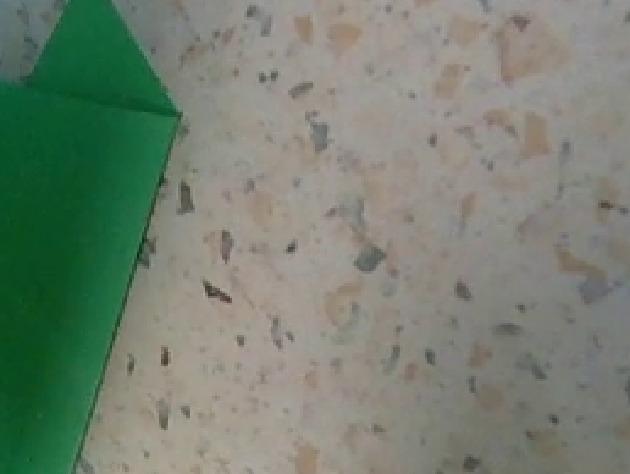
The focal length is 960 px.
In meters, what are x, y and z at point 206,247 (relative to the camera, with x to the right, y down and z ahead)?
(-0.011, 0.001, 0.098)

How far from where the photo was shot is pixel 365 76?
8.1cm

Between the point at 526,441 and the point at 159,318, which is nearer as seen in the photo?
the point at 526,441

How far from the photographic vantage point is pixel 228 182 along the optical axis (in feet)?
0.309

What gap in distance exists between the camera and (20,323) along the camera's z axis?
0.310ft

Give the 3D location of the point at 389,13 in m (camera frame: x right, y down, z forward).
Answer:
(0.006, -0.018, 0.078)

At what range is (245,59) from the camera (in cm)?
9.0

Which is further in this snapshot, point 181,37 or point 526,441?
point 181,37

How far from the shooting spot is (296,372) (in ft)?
0.301

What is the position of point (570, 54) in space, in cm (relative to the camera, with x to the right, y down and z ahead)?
(1.8, -1.3, 6.8)

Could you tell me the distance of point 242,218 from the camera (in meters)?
0.094

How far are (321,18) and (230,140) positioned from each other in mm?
16

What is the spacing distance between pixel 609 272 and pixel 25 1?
77mm

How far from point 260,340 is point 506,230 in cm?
3.1

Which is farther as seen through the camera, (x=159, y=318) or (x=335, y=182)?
(x=159, y=318)

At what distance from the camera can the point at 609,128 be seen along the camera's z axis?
67mm

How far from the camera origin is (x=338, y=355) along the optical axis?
0.088 metres

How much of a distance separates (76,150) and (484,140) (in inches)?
1.50

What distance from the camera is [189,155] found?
9.8 cm
